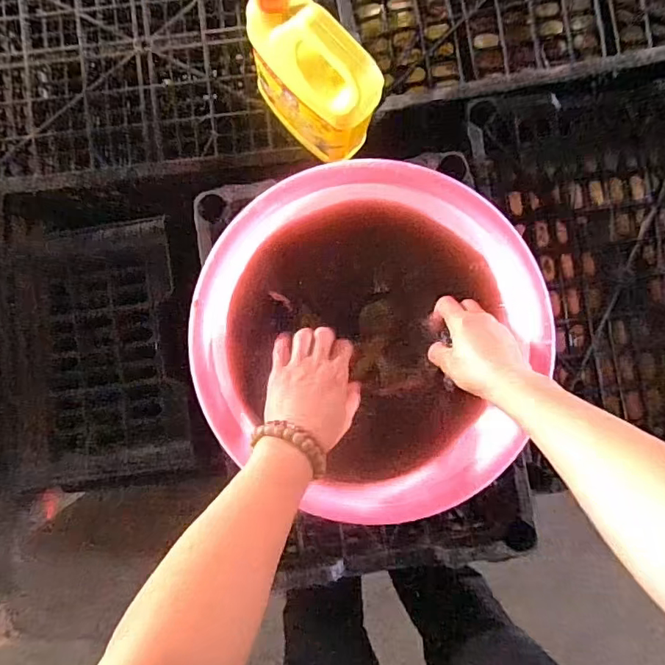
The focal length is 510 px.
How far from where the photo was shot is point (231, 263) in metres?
0.508

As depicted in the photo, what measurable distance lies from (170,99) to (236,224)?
0.259m

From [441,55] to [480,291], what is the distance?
314 mm

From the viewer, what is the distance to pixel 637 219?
0.629 metres

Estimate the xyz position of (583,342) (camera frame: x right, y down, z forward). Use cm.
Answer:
(30.0, 1.1, 62.5)

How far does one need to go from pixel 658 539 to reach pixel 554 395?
118 mm

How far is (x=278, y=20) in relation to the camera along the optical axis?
1.427 feet

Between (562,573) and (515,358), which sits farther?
(562,573)

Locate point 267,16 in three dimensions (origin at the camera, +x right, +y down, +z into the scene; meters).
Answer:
(-0.059, -0.285, 0.434)

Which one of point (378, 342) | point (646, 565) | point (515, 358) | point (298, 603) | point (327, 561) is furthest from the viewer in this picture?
point (298, 603)

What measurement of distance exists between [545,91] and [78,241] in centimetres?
61.9

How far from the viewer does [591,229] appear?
630 mm

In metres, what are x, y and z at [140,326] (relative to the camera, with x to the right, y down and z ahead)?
(-0.253, -0.008, 0.654)

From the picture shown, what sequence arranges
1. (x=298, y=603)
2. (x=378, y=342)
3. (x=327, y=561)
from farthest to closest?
(x=298, y=603) > (x=327, y=561) > (x=378, y=342)

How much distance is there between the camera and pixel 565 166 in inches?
24.85

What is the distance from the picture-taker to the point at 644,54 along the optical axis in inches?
23.98

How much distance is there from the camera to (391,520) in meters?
0.495

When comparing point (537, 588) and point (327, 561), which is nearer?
point (327, 561)

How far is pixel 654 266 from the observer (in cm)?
63.0

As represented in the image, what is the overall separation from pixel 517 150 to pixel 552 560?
1.859 feet

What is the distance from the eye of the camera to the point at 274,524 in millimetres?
380

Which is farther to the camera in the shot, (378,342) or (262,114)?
(262,114)

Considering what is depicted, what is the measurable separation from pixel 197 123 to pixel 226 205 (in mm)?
129
